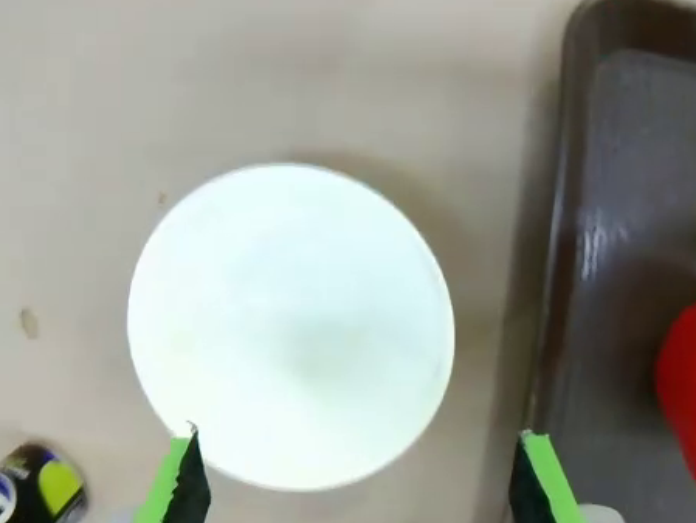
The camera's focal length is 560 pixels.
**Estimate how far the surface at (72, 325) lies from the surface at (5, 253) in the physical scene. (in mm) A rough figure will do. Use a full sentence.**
The surface at (5, 253) and the surface at (72, 325) sit about 52 mm from each other.

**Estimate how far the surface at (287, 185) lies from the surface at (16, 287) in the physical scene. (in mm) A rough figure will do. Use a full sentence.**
The surface at (16, 287) and the surface at (287, 185) sit about 168 mm from each other.

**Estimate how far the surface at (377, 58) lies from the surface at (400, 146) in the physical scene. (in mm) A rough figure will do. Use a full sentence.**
The surface at (400, 146) and the surface at (377, 58) sit about 37 mm from each other.

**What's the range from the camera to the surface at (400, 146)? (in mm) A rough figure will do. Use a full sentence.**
From the viewpoint of this photo, the surface at (400, 146) is 218 mm away.

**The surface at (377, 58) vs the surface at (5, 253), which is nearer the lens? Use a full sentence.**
Between the surface at (377, 58) and the surface at (5, 253), the one that comes first in depth is the surface at (377, 58).

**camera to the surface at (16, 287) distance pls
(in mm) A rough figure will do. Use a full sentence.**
The surface at (16, 287) has a depth from the camera of 247 mm.

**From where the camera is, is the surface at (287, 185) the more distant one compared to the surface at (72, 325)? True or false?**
false

